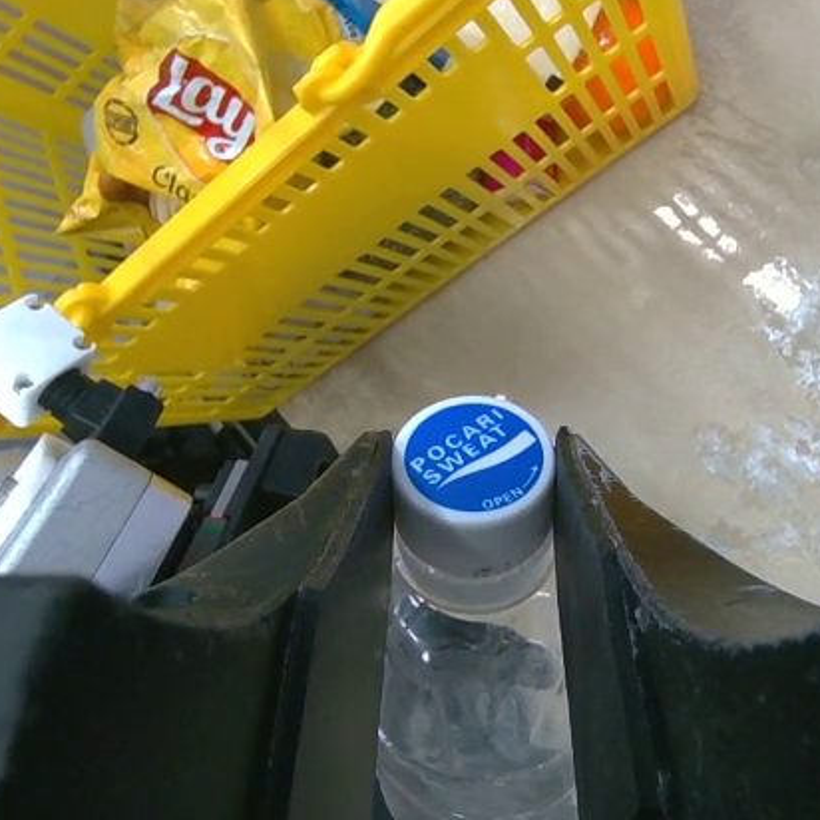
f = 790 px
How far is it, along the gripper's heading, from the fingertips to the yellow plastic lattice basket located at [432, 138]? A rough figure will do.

Approx. 9 inches

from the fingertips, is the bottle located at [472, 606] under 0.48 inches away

No

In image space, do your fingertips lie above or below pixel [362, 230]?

Below

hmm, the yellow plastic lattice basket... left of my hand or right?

Left

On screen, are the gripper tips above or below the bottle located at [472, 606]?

Above

